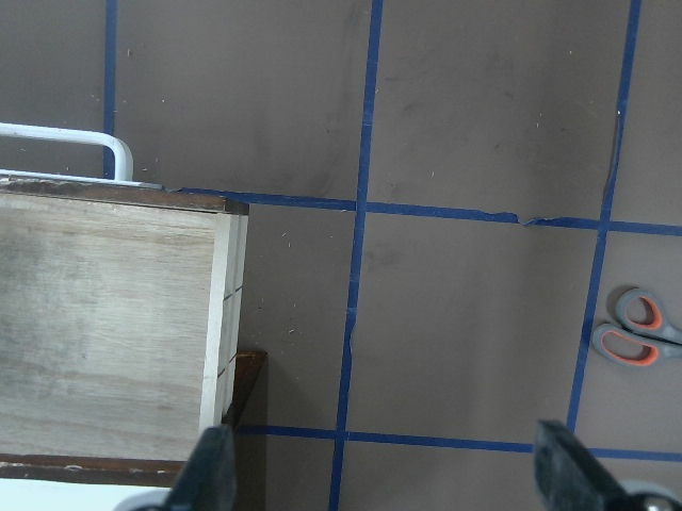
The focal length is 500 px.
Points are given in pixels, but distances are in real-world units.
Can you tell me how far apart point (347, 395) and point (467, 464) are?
0.148m

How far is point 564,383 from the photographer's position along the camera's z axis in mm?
508

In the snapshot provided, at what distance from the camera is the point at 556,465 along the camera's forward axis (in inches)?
5.09

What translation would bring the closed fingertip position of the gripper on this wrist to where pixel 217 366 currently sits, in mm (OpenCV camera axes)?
(-94, 14, 166)

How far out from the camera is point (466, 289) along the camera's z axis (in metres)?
0.492

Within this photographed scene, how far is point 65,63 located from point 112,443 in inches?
13.52

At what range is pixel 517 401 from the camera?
0.510 m

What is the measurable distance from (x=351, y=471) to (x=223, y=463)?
1.394 ft

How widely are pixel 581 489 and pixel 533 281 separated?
1.311ft

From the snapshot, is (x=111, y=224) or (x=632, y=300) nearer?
(x=111, y=224)

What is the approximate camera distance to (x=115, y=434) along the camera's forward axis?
0.376 metres

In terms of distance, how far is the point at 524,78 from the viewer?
462 mm

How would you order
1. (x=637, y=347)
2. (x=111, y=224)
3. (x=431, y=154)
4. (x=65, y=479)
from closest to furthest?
(x=65, y=479) → (x=111, y=224) → (x=431, y=154) → (x=637, y=347)

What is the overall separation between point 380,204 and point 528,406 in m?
0.259

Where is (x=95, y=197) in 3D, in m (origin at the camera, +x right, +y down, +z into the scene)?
(-0.148, -0.036, 0.297)

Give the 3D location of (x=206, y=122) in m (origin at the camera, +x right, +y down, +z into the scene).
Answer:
(-0.129, -0.127, 0.467)

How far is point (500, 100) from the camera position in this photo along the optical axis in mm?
465

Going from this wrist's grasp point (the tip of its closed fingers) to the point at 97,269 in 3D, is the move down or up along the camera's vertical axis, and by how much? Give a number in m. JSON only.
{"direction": "up", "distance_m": 0.049}

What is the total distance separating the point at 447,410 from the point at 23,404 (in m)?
0.379

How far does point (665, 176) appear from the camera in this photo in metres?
0.476

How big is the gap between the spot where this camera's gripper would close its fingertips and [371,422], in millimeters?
371

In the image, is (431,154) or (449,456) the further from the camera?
(449,456)

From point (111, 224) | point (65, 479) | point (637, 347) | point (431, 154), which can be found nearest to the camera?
point (65, 479)

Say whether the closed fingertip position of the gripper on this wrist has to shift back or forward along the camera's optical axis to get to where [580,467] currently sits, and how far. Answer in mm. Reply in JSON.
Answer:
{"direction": "back", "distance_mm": 44}

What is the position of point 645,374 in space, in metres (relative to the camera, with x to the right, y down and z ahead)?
(0.311, 0.120, 0.507)

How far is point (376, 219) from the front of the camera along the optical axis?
481 millimetres

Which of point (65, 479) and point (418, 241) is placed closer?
point (65, 479)
